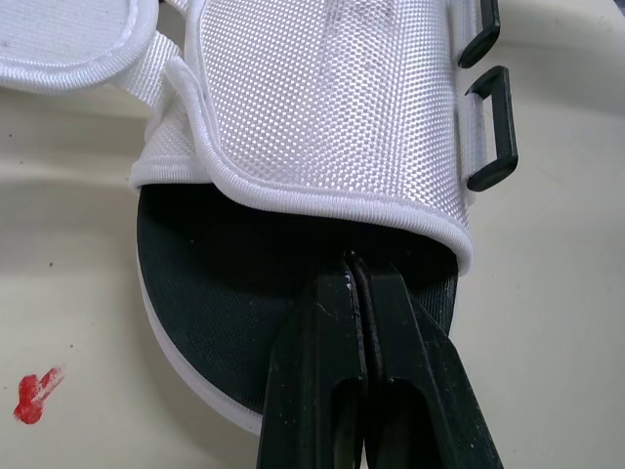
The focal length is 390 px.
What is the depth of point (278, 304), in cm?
9.6
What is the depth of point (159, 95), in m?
0.114
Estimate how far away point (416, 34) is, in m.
0.105
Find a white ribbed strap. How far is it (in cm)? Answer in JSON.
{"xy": [142, 80], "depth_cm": 11.1}
